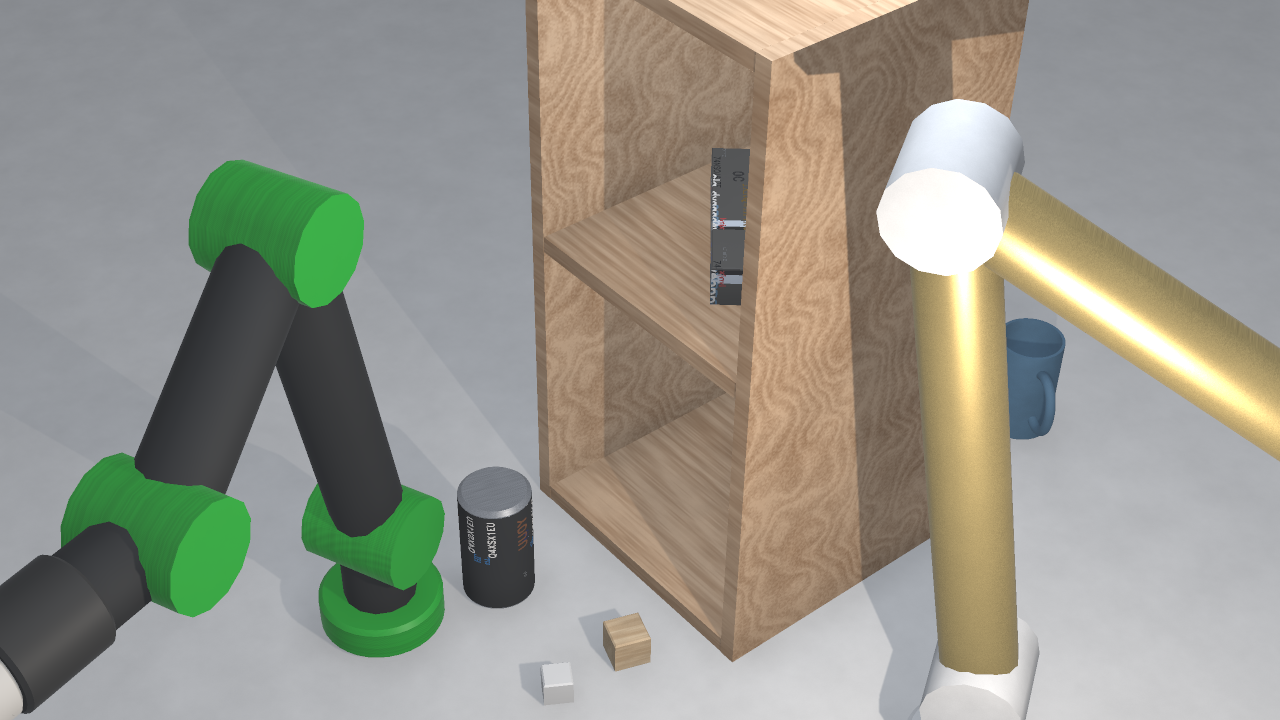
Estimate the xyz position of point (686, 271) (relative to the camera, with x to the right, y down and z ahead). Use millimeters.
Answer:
(39, -75, 1542)

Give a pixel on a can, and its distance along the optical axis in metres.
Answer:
(496,537), 1.597 metres

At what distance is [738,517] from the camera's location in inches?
59.26

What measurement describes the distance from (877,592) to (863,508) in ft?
0.334

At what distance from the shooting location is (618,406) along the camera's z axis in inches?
69.67

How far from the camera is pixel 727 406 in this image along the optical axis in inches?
73.19

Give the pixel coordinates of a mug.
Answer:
(1032, 375)

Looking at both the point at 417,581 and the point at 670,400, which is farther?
the point at 670,400

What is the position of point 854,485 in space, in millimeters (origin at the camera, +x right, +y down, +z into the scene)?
(188, 110, 1594)

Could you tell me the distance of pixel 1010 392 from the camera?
5.963ft

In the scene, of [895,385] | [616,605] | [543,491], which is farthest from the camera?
[543,491]

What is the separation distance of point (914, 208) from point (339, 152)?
1.230 m

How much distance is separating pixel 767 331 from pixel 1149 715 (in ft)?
1.669

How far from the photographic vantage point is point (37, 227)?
2117 millimetres

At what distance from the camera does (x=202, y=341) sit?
1.246 m

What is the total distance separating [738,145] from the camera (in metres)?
1.686

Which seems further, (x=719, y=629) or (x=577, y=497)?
(x=577, y=497)

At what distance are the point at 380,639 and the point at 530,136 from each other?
1.499 feet

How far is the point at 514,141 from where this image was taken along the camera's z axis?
2274 mm
